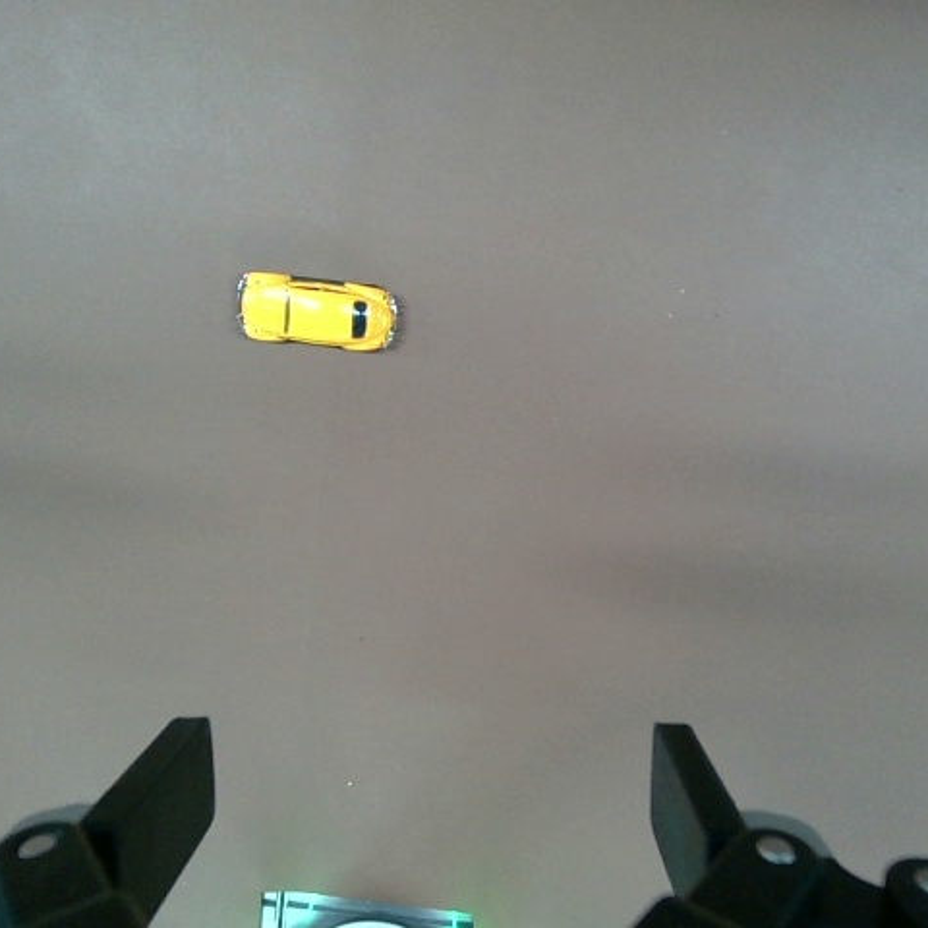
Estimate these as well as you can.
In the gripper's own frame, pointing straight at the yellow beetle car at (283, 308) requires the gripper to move up.
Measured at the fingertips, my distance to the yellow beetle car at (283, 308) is 16.0 in.
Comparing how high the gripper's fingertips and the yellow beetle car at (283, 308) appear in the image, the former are lower.
